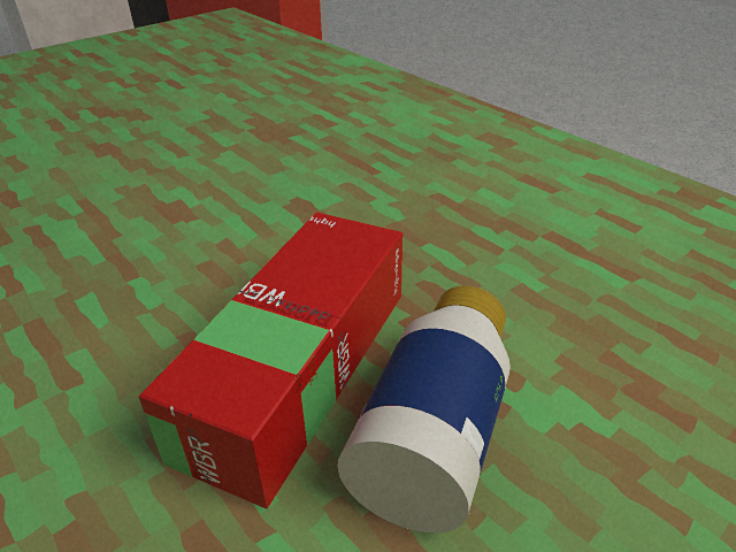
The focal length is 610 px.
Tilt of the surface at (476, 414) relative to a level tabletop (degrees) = 50
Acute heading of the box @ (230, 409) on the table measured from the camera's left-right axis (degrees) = 66
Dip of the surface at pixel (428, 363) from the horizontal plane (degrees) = 8
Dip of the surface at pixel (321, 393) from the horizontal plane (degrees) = 90
